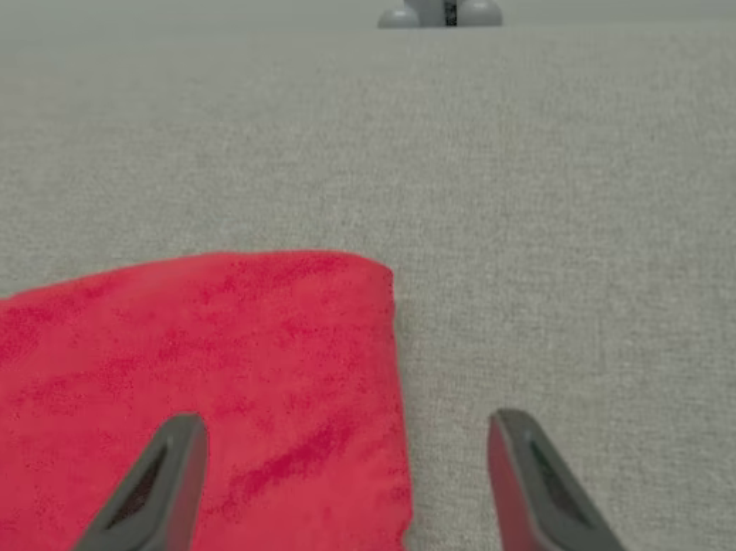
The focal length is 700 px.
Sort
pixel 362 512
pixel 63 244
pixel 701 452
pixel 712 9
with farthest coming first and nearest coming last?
1. pixel 712 9
2. pixel 63 244
3. pixel 701 452
4. pixel 362 512

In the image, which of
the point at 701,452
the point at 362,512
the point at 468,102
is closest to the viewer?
the point at 362,512

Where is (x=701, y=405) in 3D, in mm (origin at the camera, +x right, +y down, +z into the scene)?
(97, 38, 205)

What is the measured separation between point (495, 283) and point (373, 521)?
10.8 centimetres

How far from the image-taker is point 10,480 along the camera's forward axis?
17.5 cm

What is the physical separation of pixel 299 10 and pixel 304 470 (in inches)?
23.82

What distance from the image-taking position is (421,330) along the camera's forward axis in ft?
0.768

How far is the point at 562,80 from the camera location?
13.11 inches

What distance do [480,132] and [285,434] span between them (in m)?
0.179

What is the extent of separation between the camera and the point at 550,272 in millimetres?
246

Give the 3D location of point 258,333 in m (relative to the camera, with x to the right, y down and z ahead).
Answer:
(-0.031, 0.017, 0.197)

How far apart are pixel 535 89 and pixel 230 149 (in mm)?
139

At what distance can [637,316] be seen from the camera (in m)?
0.230

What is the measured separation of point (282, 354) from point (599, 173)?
15.5 cm

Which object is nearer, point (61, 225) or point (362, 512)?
point (362, 512)

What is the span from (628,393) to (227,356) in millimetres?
119

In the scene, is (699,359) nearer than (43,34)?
Yes

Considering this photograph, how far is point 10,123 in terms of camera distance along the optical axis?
0.366m

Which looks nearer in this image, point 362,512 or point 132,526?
point 132,526

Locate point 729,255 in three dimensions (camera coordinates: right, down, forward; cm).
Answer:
(12.2, -0.6, 24.4)

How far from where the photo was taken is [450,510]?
0.622 feet

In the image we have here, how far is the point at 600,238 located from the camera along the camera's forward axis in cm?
25.6

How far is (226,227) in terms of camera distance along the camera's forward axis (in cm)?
27.9
